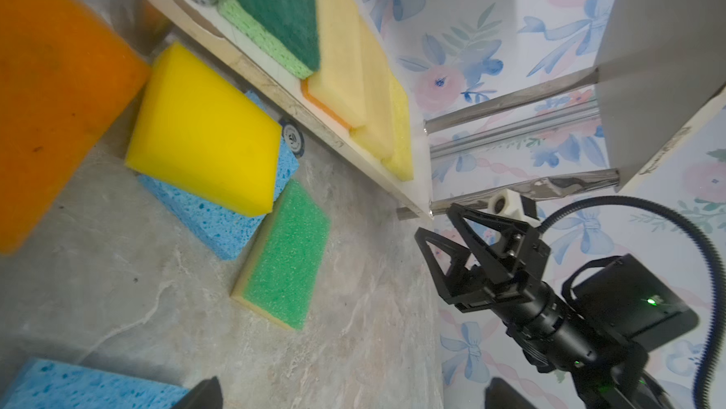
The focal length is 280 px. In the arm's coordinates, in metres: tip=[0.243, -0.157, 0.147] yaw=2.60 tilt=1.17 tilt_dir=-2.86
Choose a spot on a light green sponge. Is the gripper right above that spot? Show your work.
Light green sponge: pixel (275, 284)
Where the gripper would land: (149, 364)
Error right in the image ≈ 0.073 m
Error up in the image ≈ 0.049 m
Image right, in the arm's axes = (cos(yaw), sin(yaw)) = (cos(2.60), sin(2.60)) = (-0.857, 0.516)
Image up, in the arm's axes = (-sin(yaw), cos(yaw)) = (-0.516, -0.857)
Move = error right · image right + error up · image up = 0.073 · (-0.857, 0.516) + 0.049 · (-0.516, -0.857) = (-0.088, -0.004) m
Target = tip + move = (0.243, -0.157) + (-0.088, -0.004) = (0.155, -0.161) m
Length of the move = √((-0.088)² + (-0.004)²) = 0.088 m
Lined up (within 0.02 m)? 0.088 ≥ 0.02, so no
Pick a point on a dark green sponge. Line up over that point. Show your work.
Dark green sponge: pixel (281, 4)
Where the gripper would land: (149, 364)
Error right in the image ≈ -0.002 m
Error up in the image ≈ 0.199 m
Image right, in the arm's axes = (cos(yaw), sin(yaw)) = (cos(2.60), sin(2.60)) = (-0.857, 0.516)
Image up, in the arm's axes = (-sin(yaw), cos(yaw)) = (-0.516, -0.857)
Move = error right · image right + error up · image up = -0.002 · (-0.857, 0.516) + 0.199 · (-0.516, -0.857) = (-0.101, -0.172) m
Target = tip + move = (0.243, -0.157) + (-0.101, -0.172) = (0.142, -0.329) m
Length of the move = √((-0.101)² + (-0.172)²) = 0.199 m
Lined up before the move (within 0.02 m)? 0.199 ≥ 0.02, so no
